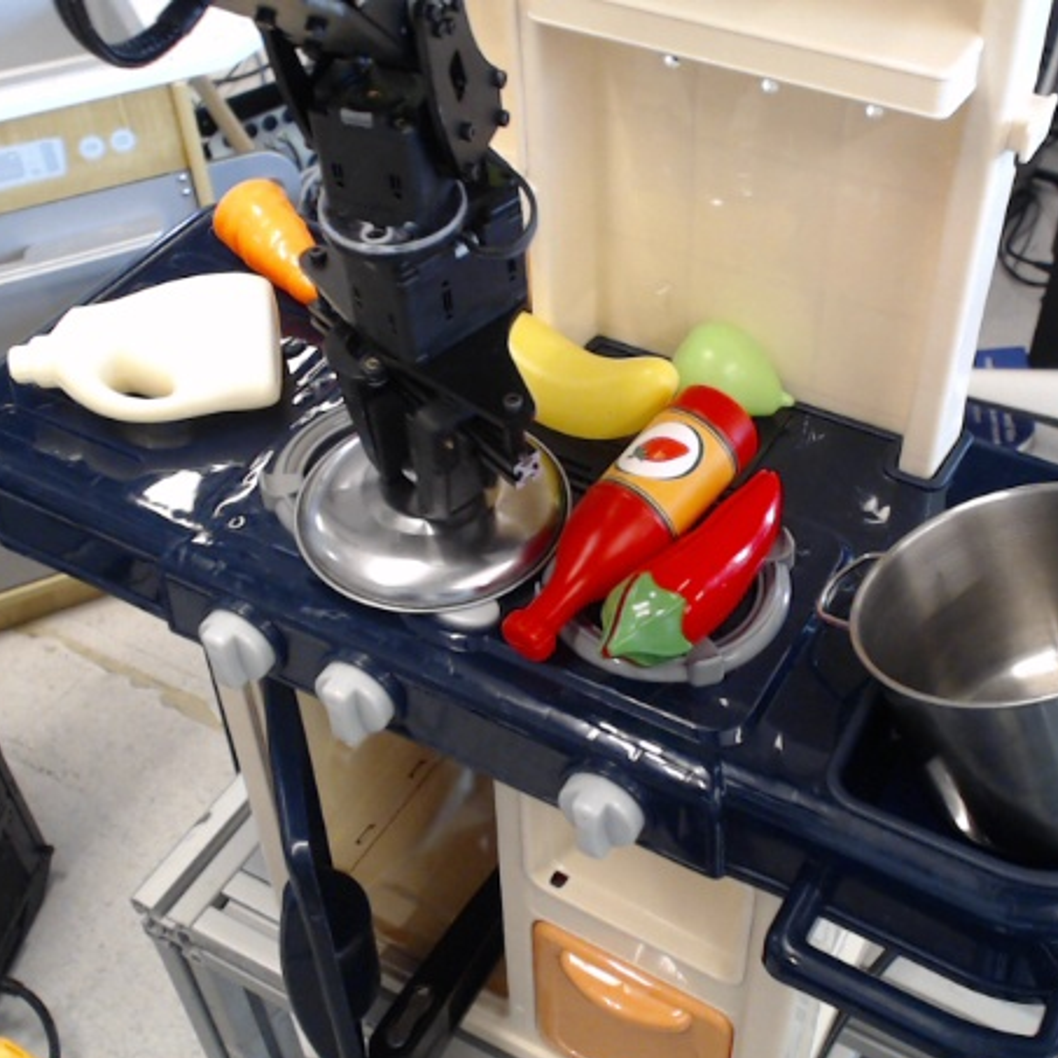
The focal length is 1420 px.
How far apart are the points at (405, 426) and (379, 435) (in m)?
0.010
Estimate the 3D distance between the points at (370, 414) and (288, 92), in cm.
11.7
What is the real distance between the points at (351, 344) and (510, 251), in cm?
6.2
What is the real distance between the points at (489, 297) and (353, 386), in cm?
5.5
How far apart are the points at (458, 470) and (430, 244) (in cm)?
7.5
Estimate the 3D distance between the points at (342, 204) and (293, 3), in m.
0.081
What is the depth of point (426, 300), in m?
0.393
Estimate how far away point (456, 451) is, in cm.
41.8
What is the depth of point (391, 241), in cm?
37.1
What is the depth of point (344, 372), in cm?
43.6
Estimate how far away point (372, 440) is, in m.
0.456
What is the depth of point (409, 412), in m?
0.461
